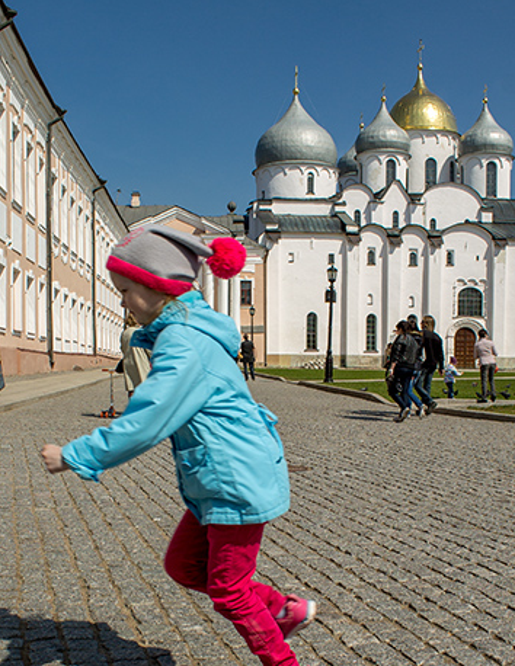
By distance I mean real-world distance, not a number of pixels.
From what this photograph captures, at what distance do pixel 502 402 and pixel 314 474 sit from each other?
42.4 ft

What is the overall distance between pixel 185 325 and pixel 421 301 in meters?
70.4

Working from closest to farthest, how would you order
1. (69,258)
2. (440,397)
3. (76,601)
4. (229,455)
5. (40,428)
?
(229,455), (76,601), (40,428), (440,397), (69,258)

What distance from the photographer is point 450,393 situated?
22.1m

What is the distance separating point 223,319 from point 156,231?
1.21 feet

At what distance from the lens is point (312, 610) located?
324cm

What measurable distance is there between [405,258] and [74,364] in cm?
3801

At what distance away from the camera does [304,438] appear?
41.8ft

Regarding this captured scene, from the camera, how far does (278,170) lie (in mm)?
76591

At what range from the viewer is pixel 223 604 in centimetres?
300

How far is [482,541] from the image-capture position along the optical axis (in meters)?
5.82

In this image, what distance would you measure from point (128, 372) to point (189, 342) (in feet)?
26.4

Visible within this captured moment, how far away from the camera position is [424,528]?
6.24m

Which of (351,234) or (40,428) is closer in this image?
(40,428)

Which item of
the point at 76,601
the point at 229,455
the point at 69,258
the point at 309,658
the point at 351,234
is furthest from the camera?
the point at 351,234

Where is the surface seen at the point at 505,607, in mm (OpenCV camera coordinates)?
(1220, 1349, 4360)

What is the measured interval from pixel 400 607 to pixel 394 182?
71368 millimetres

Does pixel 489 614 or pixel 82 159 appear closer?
pixel 489 614

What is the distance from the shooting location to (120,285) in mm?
3088

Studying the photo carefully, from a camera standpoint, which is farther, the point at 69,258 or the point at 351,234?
the point at 351,234

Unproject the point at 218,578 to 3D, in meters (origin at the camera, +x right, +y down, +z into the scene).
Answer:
(-0.13, 0.84, 3.00)

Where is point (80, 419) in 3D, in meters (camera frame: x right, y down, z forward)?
(-2.95, 1.44, 14.76)

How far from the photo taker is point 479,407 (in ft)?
59.1
